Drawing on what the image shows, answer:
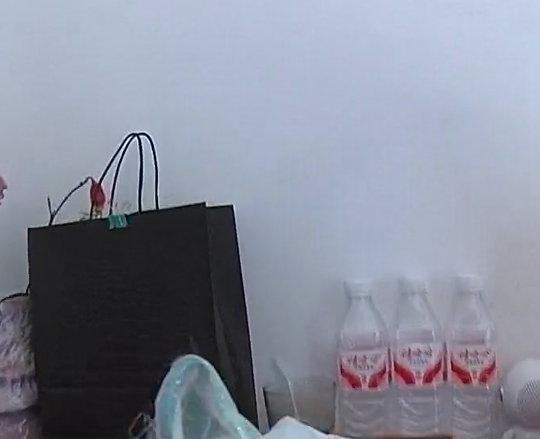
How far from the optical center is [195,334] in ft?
2.047

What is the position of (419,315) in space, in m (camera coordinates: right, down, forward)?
(0.166, 0.103, 0.644)

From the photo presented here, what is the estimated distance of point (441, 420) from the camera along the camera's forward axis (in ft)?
2.031

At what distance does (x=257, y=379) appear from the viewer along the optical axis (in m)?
0.724

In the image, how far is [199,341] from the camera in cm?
62.2

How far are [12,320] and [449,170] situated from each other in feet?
1.858

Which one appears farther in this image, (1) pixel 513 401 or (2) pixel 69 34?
(2) pixel 69 34

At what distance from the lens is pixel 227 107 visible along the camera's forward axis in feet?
2.443

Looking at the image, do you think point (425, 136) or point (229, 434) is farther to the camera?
point (425, 136)

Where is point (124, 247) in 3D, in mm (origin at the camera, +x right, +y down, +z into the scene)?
(-163, 28, 660)

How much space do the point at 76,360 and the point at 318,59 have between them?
1.524 ft

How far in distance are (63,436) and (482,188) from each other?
0.585m

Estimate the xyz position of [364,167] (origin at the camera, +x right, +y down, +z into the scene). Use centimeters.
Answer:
(11.1, -6.4, 70.1)

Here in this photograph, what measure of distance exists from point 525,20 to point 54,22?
24.96 inches

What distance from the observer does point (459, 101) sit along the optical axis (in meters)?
0.677

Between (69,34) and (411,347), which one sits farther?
(69,34)

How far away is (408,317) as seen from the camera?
0.648 metres

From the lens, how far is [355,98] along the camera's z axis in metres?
0.707

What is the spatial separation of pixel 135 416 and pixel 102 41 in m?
0.509

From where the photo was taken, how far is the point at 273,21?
735mm

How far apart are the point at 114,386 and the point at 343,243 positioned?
31.6 centimetres

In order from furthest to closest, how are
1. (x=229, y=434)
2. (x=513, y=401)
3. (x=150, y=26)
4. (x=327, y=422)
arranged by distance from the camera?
(x=150, y=26) → (x=327, y=422) → (x=513, y=401) → (x=229, y=434)

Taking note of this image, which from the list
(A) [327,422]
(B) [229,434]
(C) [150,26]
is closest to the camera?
(B) [229,434]
